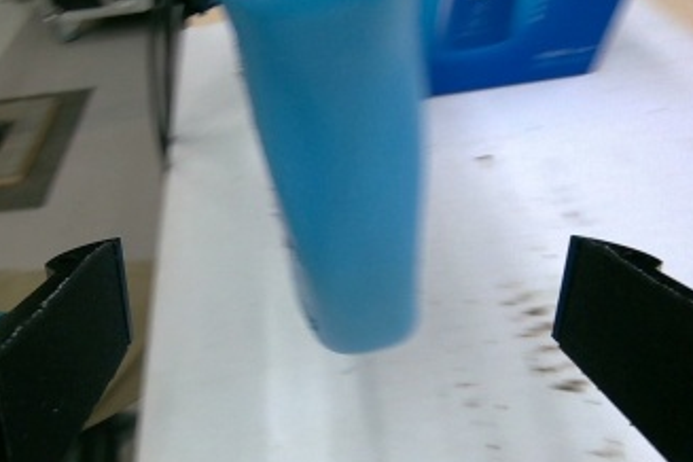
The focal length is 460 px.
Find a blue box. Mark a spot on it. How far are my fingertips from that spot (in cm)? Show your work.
Where the fingertips would meet: pixel (328, 252), depth: about 11.2 cm
Blue box: pixel (516, 24), depth: about 37.0 cm
Ahead = object depth - fingertip depth = 37.0 - 11.2 = 25.8 cm
Right of the fingertips: about 17.2 cm
Down from the fingertips: about -16.9 cm
Total distance = sqrt(ahead^2 + right^2 + down^2) = sqrt(25.8^2 + 17.2^2 + (-16.9)^2) = 35.3 cm
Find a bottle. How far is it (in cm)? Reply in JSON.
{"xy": [327, 24], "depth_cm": 7.5}
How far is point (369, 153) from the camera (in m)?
0.089
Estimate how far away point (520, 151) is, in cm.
36.3
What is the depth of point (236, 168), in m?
0.388
